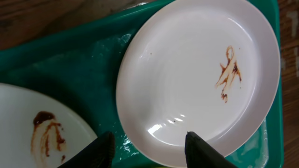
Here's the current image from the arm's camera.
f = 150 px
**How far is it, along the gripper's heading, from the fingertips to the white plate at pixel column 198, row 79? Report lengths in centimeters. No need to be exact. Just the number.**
9

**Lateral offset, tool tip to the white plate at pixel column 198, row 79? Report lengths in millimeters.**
56 right

